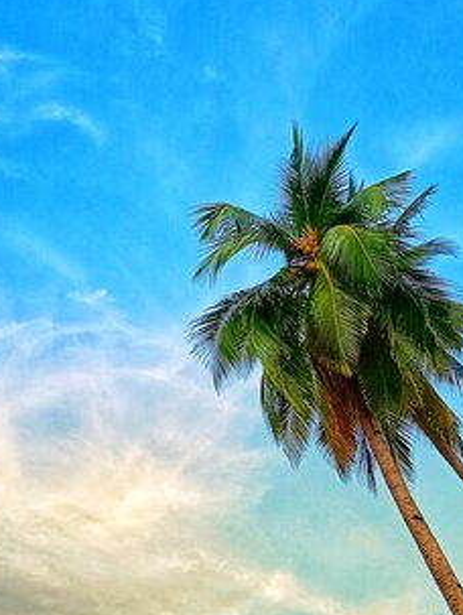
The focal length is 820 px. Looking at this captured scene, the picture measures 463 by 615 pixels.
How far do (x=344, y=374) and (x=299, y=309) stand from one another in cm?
238

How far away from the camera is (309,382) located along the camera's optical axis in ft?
67.7

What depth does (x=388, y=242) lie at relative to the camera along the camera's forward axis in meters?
20.3

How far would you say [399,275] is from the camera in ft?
69.0

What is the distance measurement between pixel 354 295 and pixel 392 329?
4.15 feet

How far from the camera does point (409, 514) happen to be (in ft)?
62.0

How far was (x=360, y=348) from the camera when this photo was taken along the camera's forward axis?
20.8 m

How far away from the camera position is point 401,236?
22248mm

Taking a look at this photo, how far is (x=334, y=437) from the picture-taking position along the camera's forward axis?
20.0 meters

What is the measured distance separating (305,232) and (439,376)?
4.89 meters

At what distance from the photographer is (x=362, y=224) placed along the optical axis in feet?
70.1

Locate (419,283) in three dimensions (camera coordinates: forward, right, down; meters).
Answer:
(21.54, 4.89, -0.66)

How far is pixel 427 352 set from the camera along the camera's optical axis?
20114mm

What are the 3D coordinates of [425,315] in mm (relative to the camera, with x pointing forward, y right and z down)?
(20349, 4741, 168)

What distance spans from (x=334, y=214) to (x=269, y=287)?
2.60 metres

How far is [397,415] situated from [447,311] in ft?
10.1

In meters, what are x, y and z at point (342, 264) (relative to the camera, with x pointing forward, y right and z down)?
(20.01, 2.70, -1.05)

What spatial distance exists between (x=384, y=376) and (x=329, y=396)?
142 cm
